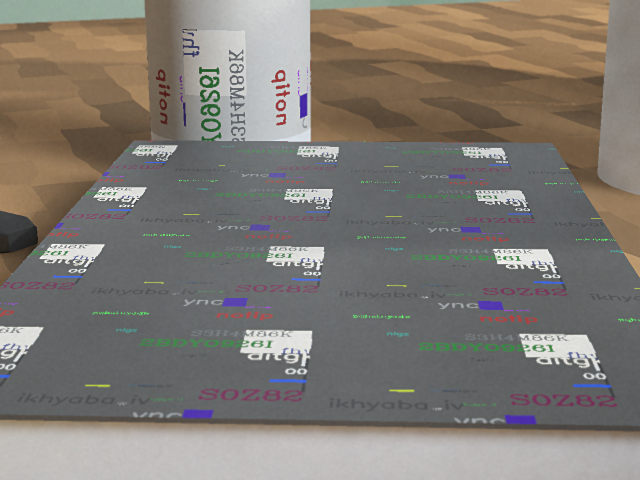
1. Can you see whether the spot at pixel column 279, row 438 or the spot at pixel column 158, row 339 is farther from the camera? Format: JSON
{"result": "spot at pixel column 158, row 339"}
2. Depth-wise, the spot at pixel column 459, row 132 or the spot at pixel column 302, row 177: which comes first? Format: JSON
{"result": "spot at pixel column 302, row 177"}
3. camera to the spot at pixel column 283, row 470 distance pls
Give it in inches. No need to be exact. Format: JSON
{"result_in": 8}
